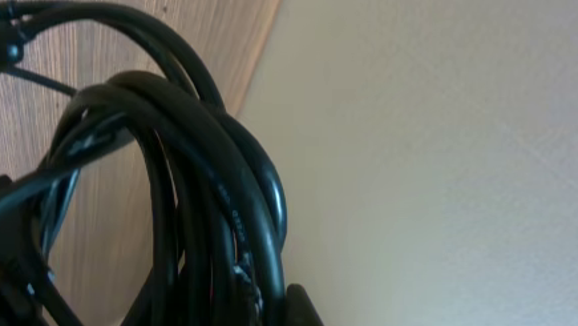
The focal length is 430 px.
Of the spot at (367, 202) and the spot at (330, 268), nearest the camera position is the spot at (367, 202).
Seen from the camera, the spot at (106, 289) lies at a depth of 27.2 in.
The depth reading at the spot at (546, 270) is 16.0 in.
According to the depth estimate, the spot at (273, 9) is 18.3 in from the camera.
